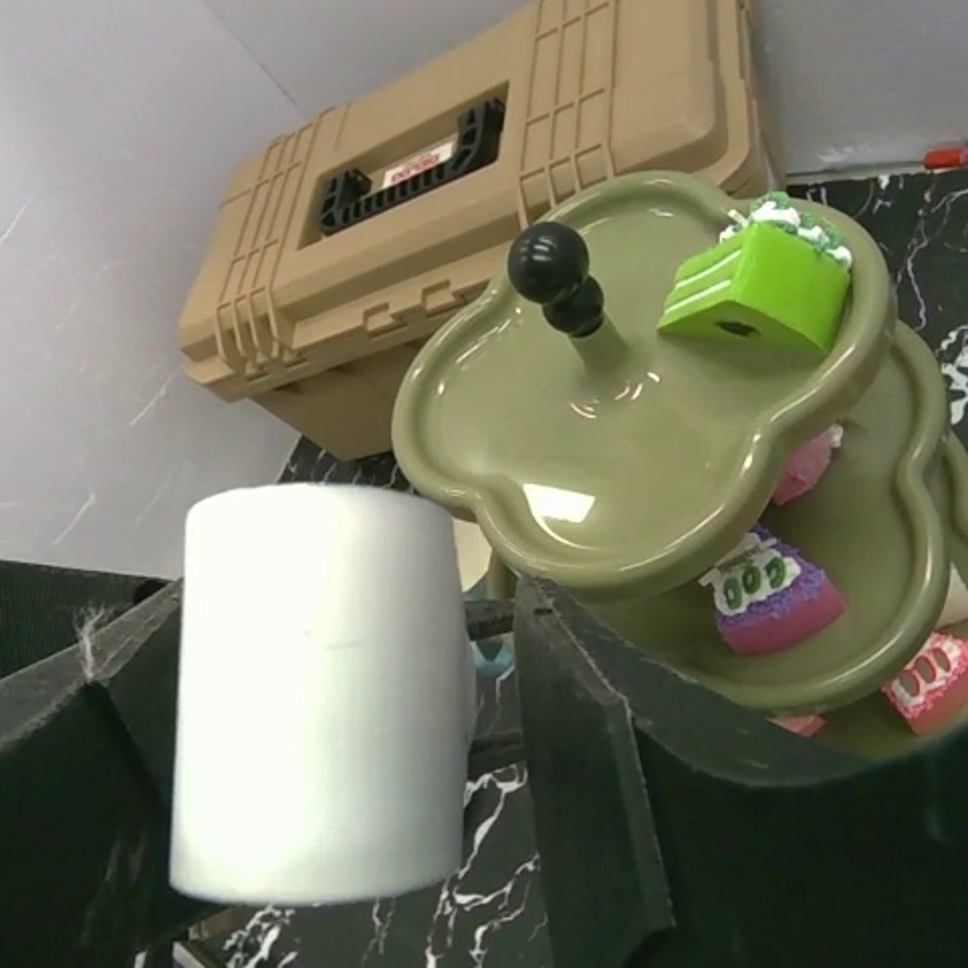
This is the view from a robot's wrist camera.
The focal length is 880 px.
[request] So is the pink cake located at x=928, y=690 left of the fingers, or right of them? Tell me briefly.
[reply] Right.
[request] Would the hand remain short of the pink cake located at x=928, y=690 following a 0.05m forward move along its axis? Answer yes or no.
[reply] Yes
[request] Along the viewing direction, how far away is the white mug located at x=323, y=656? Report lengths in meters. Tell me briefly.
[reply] Estimated at 0.097m.
